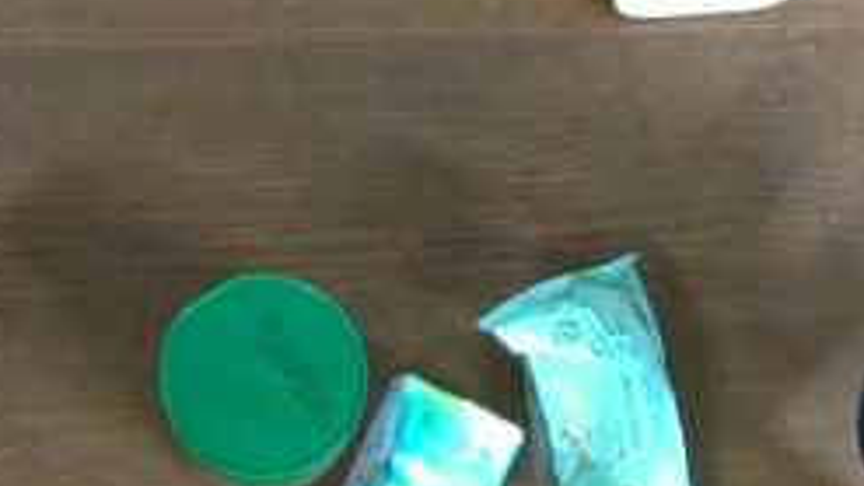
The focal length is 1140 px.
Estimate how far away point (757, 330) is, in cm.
49.0
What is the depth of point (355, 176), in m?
0.465
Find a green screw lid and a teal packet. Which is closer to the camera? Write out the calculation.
Green screw lid: pixel (264, 368), depth ≈ 36.2 cm
Teal packet: pixel (575, 323), depth ≈ 42.5 cm
Compare the depths: 36.2 < 42.5
Closer: green screw lid
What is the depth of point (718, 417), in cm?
48.0
